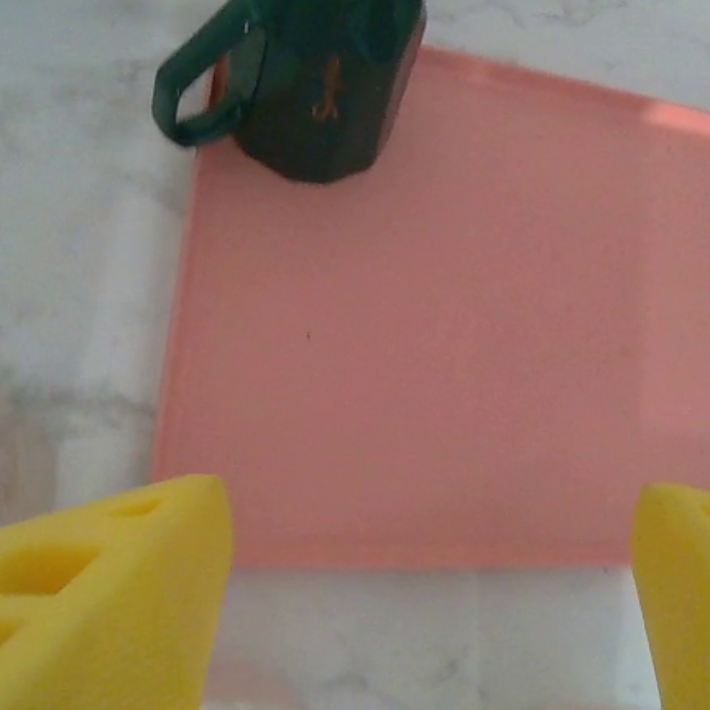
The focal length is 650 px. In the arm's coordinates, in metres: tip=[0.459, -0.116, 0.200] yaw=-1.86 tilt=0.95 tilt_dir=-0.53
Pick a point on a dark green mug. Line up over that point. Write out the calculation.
Dark green mug: pixel (322, 55)
Spot straight below the gripper: (290, 553)
Gap right in the picture ≈ -0.014 m, after correcting for the viewing angle (in raw pixels, the point is right of the landing spot)
Gap up in the picture ≈ 0.175 m
Picture right, in the arm's axes = (cos(yaw), sin(yaw)) = (cos(-1.86), sin(-1.86)) = (-0.285, -0.958)
Picture up, in the arm's axes = (-sin(yaw), cos(yaw)) = (0.958, -0.285)
Move = gap right * picture right + gap up * picture up = -0.014 * (-0.285, -0.958) + 0.175 * (0.958, -0.285) = (0.172, -0.036) m
Goal = tip + move = (0.459, -0.116) + (0.172, -0.036) = (0.631, -0.152) m
Length of the move = sqrt(0.172^2 + (-0.036)^2) = 0.176 m
Lined up already (within 0.02 m)? 0.176 >= 0.02, so no
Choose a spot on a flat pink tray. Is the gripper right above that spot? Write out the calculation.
Flat pink tray: pixel (511, 349)
Spot straight below the gripper: (290, 553)
Gap right in the picture ≈ 0.100 m
Gap up in the picture ≈ 0.098 m
Picture right, in the arm's axes = (cos(yaw), sin(yaw)) = (cos(-1.86), sin(-1.86)) = (-0.285, -0.958)
Picture up, in the arm's axes = (-sin(yaw), cos(yaw)) = (0.958, -0.285)
Move = gap right * picture right + gap up * picture up = 0.100 * (-0.285, -0.958) + 0.098 * (0.958, -0.285) = (0.065, -0.124) m
Goal = tip + move = (0.459, -0.116) + (0.065, -0.124) = (0.524, -0.240) m
Length of the move = sqrt(0.065^2 + (-0.124)^2) = 0.140 m
Lined up (within 0.02 m)? 0.140 >= 0.02, so no
